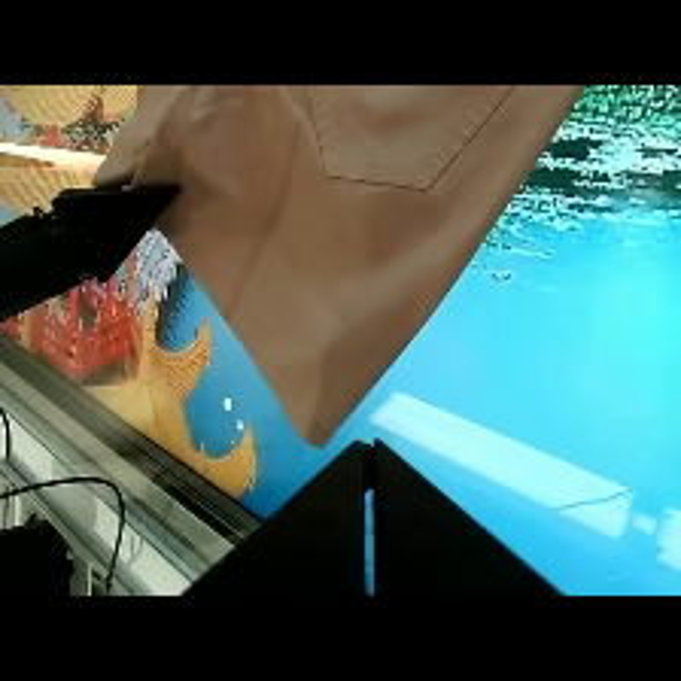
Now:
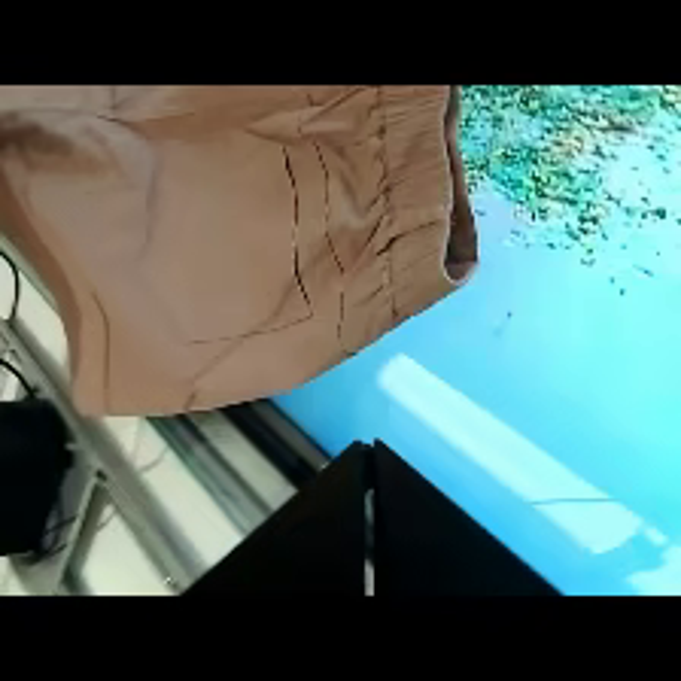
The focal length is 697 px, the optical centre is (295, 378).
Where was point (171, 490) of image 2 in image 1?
[151, 575]
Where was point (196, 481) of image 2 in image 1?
[167, 563]
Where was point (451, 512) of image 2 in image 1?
on the gripper
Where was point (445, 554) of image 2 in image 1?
on the gripper
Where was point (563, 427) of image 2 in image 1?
hidden
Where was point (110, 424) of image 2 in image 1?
[96, 529]
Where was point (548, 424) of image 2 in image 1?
hidden
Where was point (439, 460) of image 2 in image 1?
hidden
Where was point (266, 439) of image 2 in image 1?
[208, 515]
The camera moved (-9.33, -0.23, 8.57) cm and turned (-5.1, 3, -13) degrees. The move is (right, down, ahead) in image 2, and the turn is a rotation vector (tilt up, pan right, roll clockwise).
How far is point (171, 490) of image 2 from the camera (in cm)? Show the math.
Match in image 1: (151, 575)
Lens distortion: small
Without the rotation = (151, 575) rotated by (5.1, -3, 13) degrees = (82, 471)
Disparity in x = 82 - 171 = -89 px
Pixels from centre = 82 - 295 = -213 px
Depth = (focal length · move right - pixels from centre · move ahead) / disparity = (697 · (-9.33) - (-213) · 8.57) / (-89) = (-6503.01 - (-1825.41)) / (-89) = -4677.6 / (-89) = 52.6 cm
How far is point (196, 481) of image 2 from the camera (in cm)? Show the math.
Match in image 1: (167, 563)
Lens distortion: small
Without the rotation = (167, 563) rotated by (5.1, -3, 13) degrees = (100, 463)
Disparity in x = 100 - 196 = -96 px
Pixels from centre = 100 - 295 = -195 px
Depth = (focal length · move right - pixels from centre · move ahead) / disparity = (697 · (-9.33) - (-195) · 8.57) / (-96) = (-6503.01 - (-1671.15)) / (-96) = -4831.86 / (-96) = 50.3 cm
